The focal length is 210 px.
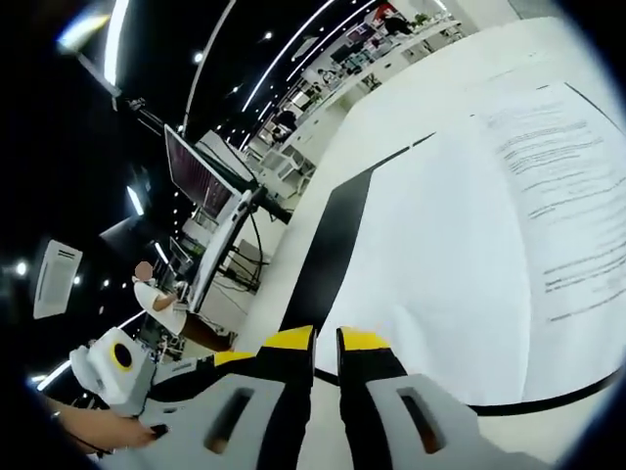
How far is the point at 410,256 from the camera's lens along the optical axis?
0.17 meters

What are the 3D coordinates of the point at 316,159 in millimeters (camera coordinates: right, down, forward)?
(-65, -1077, 2629)

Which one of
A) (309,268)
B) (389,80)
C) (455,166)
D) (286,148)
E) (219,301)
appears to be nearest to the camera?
(455,166)

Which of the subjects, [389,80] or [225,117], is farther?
[225,117]

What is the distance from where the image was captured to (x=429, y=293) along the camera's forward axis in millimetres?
137

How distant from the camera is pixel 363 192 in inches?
12.35

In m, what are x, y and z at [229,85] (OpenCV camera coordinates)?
(-1.982, -3.314, 3.210)

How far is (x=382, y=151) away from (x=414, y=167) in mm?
125

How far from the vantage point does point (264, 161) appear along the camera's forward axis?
3.04 m

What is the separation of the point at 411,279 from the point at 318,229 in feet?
0.75

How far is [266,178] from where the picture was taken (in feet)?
10.84

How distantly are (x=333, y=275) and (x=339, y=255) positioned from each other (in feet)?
0.10

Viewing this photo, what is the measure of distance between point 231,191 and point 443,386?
42.5cm

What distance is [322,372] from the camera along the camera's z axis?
17.6 cm

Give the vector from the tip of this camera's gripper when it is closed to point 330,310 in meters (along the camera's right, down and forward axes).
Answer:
(0.006, 0.018, 0.096)

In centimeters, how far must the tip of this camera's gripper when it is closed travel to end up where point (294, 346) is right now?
5.0

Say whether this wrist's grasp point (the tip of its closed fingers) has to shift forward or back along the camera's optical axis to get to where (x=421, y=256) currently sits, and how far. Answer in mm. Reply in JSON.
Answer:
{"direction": "forward", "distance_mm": 38}

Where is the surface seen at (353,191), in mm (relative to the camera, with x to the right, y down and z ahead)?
(55, -81, 341)

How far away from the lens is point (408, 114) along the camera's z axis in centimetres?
34.7

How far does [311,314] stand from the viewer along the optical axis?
243 mm

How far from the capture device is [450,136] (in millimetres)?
202

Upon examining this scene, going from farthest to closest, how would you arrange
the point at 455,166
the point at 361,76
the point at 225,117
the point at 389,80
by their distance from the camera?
the point at 225,117 → the point at 361,76 → the point at 389,80 → the point at 455,166

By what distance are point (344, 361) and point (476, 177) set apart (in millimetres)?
187

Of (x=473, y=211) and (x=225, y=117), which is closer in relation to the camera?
(x=473, y=211)

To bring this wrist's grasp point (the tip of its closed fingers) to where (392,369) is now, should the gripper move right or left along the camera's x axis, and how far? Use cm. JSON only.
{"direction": "right", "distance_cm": 2.5}

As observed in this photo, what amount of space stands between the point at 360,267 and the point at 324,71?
6211mm

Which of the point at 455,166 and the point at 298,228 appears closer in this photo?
the point at 455,166
